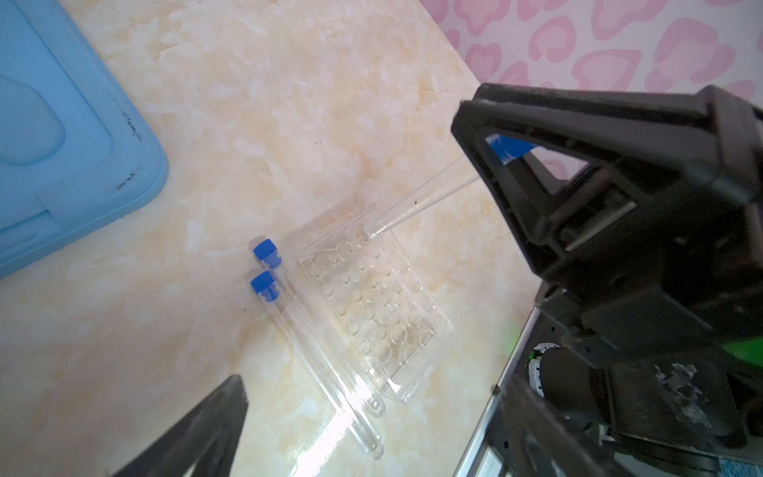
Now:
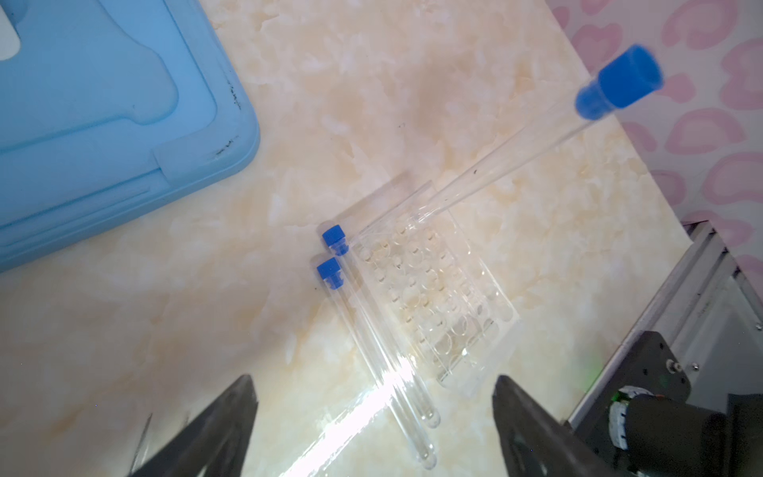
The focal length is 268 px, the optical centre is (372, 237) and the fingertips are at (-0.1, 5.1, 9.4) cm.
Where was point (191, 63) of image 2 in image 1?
[78, 97]
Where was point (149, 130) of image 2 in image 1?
[30, 171]
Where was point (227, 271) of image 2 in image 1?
[142, 308]
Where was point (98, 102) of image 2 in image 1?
out of view
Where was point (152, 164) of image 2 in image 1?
[37, 207]
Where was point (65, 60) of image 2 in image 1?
out of view
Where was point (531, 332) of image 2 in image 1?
[458, 313]
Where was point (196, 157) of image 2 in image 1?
[92, 194]
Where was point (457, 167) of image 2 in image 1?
[376, 175]
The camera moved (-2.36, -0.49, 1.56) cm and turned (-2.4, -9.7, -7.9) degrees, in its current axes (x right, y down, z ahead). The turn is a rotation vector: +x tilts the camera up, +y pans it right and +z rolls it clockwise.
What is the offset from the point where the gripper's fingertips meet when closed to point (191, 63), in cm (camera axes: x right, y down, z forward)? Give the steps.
In image 1: (78, 97)
Lens distortion: small, but non-square pixels can throw off triangulation
Estimated depth ≈ 19.4 cm
Right of the camera ≈ -13.1 cm
Down from the camera ≈ -11.8 cm
From the fingertips = (right, down, depth) − fingertips = (-13.1, -11.8, 19.4) − (-0.1, 5.1, 9.4) = (-13.0, -16.9, 10.0) cm
Is that point where the fingertips would close? no
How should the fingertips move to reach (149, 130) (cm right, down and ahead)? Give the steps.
In image 1: (30, 171)
Lens distortion: small, but non-square pixels can throw off triangulation
Estimated depth ≈ 17.8 cm
Right of the camera ≈ -14.8 cm
Down from the camera ≈ -6.7 cm
From the fingertips = (right, down, depth) − fingertips = (-14.8, -6.7, 17.8) − (-0.1, 5.1, 9.4) = (-14.7, -11.8, 8.4) cm
Is that point where the fingertips would close? no
